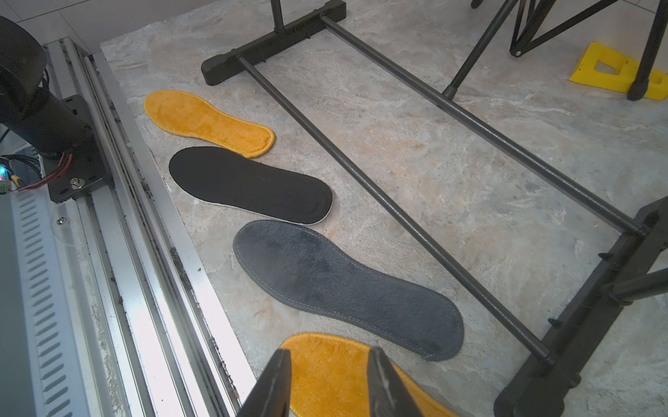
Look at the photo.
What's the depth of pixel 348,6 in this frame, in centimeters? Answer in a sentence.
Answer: The distance between the lens and pixel 348,6 is 55.6 cm.
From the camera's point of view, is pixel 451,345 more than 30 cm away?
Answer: no
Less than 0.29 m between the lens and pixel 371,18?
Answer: no
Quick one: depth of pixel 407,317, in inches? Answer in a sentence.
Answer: The distance from the camera to pixel 407,317 is 9.8 in.
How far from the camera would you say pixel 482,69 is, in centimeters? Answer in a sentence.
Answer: Seen from the camera, pixel 482,69 lies at a depth of 44.3 cm.
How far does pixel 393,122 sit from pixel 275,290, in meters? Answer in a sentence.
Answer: The distance from pixel 275,290 to pixel 393,122 is 0.287 m.
